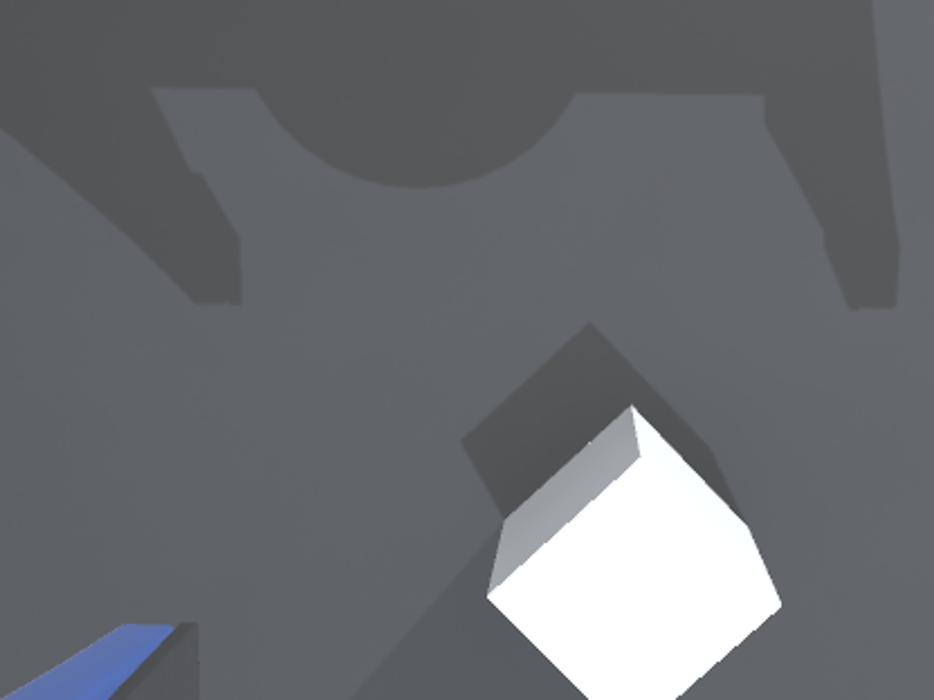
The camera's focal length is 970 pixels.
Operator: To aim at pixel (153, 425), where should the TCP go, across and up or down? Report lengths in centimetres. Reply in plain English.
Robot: That's 8.8 cm to the left and 1.0 cm up.
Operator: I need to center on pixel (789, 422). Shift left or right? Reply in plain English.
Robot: Going by the photo, right.
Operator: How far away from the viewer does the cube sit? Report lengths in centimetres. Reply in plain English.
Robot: 14.4 cm.
